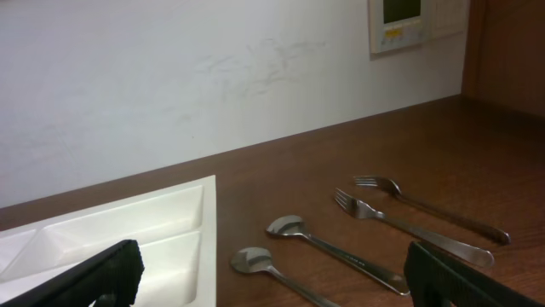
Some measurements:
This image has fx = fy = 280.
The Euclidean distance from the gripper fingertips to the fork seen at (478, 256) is 28.6 centimeters.
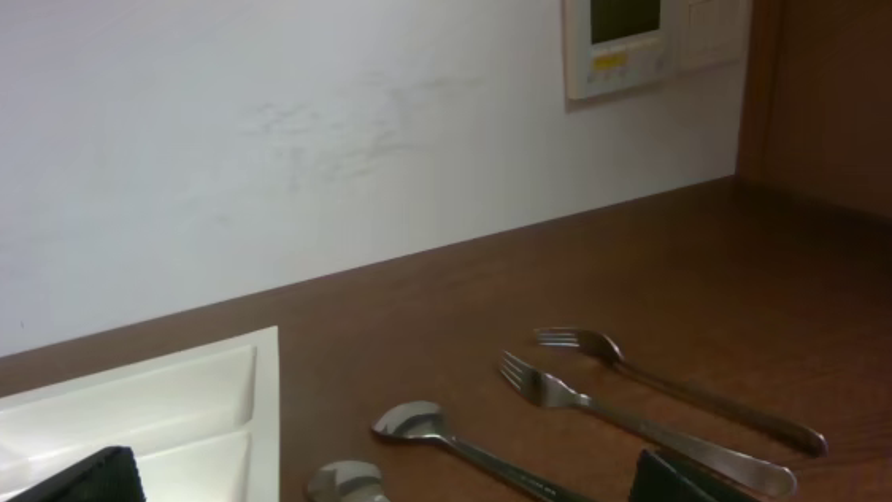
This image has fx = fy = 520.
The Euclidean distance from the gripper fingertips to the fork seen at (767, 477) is 28.6 centimeters.
